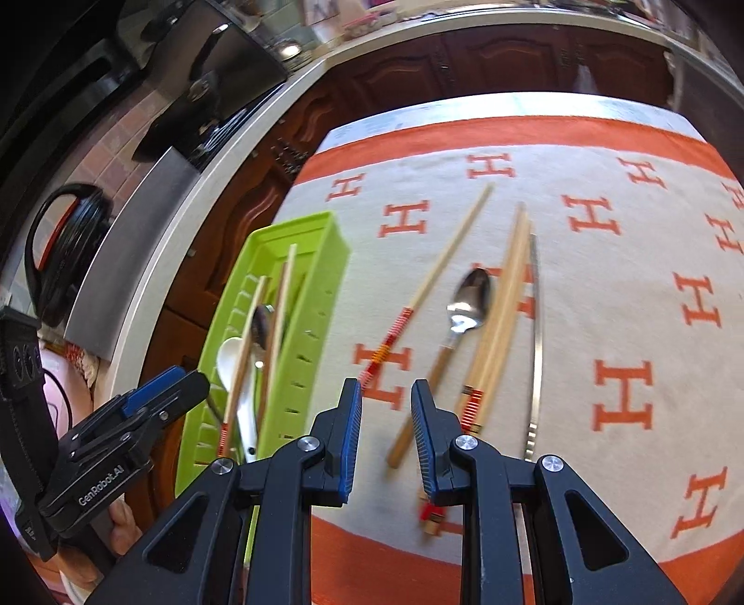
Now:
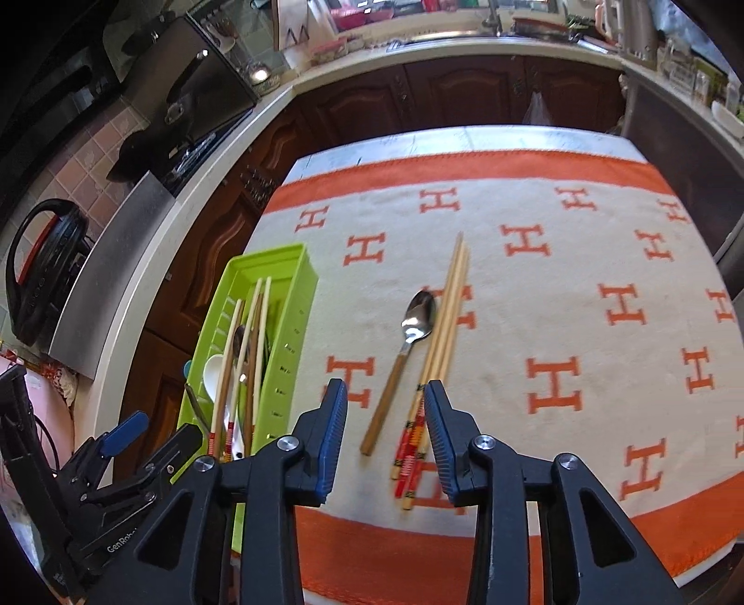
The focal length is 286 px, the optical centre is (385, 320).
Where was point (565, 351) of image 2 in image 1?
[638, 353]
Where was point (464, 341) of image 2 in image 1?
[523, 333]
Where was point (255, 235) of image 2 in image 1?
[284, 206]
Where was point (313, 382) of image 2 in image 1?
[337, 375]
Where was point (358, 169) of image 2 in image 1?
[398, 133]
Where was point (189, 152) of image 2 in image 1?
[218, 129]
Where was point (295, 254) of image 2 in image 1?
[321, 224]
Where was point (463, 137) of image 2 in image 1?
[512, 102]
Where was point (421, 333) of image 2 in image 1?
[472, 321]
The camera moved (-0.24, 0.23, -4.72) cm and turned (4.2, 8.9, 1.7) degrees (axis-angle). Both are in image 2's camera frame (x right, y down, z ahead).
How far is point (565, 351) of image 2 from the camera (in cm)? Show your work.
Same point in image 1: (638, 353)
Lens distortion: too large to triangulate
Depth ≈ 20.4 cm
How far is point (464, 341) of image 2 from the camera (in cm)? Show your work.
Same point in image 1: (523, 333)
Lens distortion: too large to triangulate
Depth ≈ 23.5 cm
